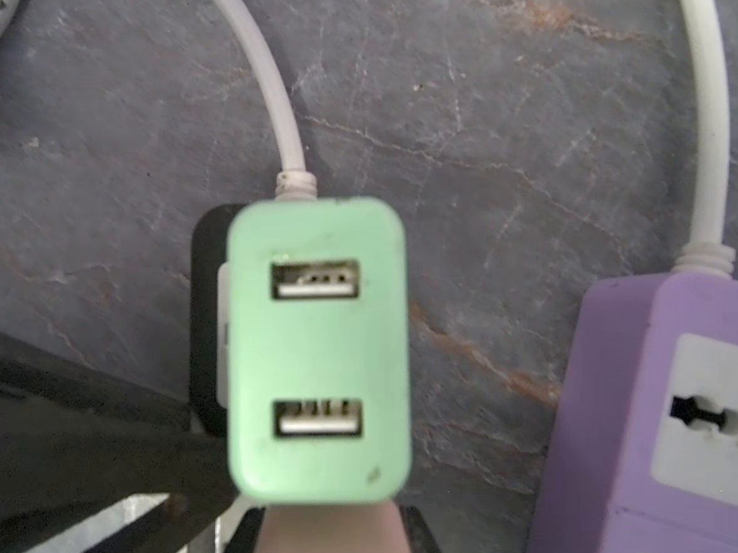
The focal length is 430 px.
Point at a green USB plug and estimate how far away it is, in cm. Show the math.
Pixel: (318, 330)
Endpoints: (229, 351), (407, 350)
Span in pixels = sqrt((407 - 229)^2 + (351 - 350)^2) = 178 px
True span ≈ 2.5 cm
Depth = focal length * true span / span in pixels = 430 * 2.5 / 178 = 6.0 cm
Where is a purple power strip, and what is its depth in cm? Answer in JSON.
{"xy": [609, 514], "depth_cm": 10.0}
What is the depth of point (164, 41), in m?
0.143
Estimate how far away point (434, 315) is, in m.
0.135
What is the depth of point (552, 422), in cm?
13.1
